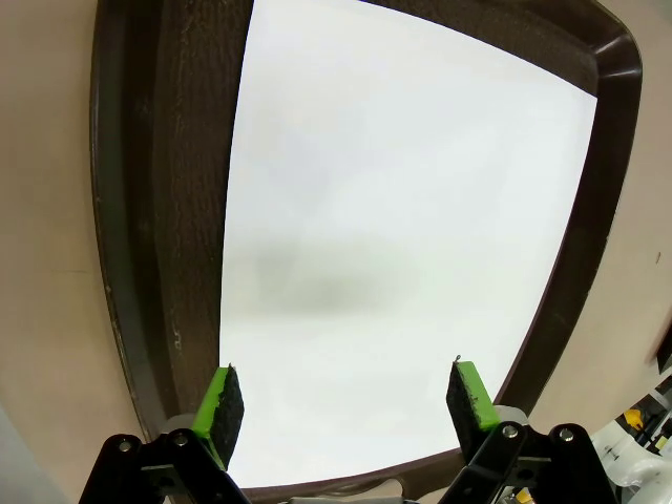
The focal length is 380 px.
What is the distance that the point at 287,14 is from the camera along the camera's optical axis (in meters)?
0.122

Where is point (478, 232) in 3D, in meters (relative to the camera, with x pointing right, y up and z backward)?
(0.078, 0.013, -0.197)

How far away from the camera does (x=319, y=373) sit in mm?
202

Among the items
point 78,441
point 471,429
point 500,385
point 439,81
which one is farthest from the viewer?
point 500,385

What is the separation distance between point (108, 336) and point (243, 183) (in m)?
0.104

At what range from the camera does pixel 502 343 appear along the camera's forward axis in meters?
0.251

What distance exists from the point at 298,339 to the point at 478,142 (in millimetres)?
134

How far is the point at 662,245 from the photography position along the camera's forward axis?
0.315 metres

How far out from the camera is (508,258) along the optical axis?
21.5 centimetres

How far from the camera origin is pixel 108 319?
6.23 inches

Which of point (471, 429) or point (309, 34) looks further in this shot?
point (309, 34)

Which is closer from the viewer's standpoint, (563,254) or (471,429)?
(471,429)

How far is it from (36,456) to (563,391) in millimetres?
495

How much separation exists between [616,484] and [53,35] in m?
1.141

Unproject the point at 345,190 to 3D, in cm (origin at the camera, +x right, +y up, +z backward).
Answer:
(0.5, 2.8, -16.1)

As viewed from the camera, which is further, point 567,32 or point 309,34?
point 567,32

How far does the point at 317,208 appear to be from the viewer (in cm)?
16.0

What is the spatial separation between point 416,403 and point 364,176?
16.7 cm

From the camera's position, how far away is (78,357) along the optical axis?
16.1 cm

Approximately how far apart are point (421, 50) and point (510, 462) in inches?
6.07

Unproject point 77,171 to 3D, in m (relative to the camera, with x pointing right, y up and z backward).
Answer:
(-0.106, 0.035, -0.127)

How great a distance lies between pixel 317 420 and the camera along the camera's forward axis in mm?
220

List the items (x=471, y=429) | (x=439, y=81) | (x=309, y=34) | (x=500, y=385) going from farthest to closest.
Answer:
(x=500, y=385) → (x=439, y=81) → (x=309, y=34) → (x=471, y=429)
